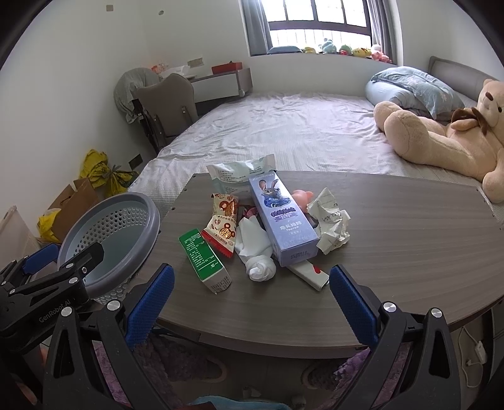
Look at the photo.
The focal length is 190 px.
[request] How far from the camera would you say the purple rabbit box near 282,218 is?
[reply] 0.219 m.
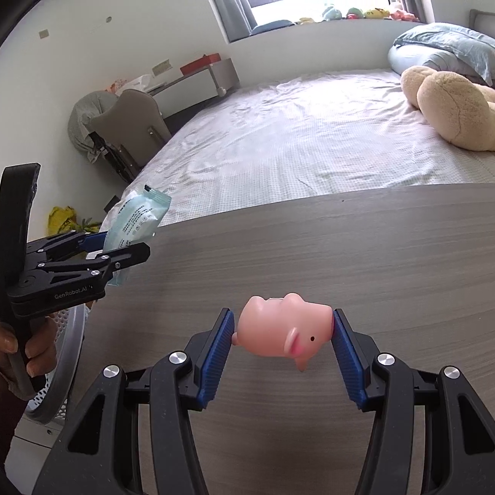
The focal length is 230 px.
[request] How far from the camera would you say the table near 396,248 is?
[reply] 0.179 m.
